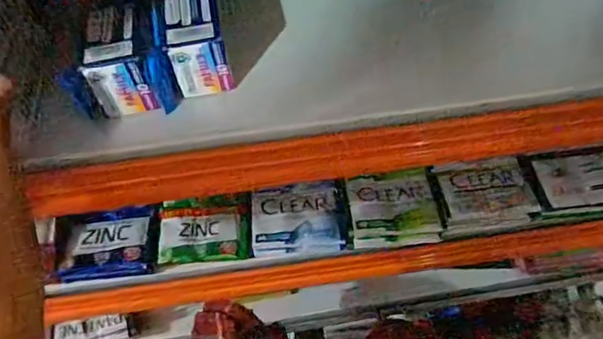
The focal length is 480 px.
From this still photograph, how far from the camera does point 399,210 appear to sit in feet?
1.543

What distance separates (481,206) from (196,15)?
32.5 centimetres

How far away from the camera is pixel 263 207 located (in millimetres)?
493

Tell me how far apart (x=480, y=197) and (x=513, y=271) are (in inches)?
6.85

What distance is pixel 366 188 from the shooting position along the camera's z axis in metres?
0.497

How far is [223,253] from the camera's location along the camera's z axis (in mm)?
473

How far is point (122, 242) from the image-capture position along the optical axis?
0.481 meters

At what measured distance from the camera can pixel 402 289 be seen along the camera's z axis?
24.35 inches

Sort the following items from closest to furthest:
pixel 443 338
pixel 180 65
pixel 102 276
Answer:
1. pixel 180 65
2. pixel 102 276
3. pixel 443 338

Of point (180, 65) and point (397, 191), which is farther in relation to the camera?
point (397, 191)

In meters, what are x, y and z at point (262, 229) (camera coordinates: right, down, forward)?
(-0.039, 0.060, 0.477)

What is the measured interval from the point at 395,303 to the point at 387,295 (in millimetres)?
15

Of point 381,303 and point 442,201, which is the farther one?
point 381,303

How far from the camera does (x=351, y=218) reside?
1.541ft

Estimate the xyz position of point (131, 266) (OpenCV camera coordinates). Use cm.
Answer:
(-16.5, 9.4, 46.7)

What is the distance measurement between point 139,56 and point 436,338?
0.497 meters

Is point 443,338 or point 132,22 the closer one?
point 132,22

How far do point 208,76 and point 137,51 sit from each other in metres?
0.048

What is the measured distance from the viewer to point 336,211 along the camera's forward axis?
47.7cm

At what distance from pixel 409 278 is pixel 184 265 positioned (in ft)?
0.975

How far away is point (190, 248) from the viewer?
475 mm

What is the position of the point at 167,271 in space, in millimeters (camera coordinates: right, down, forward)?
(-131, 100, 471)

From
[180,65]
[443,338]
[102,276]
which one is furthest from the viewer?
[443,338]
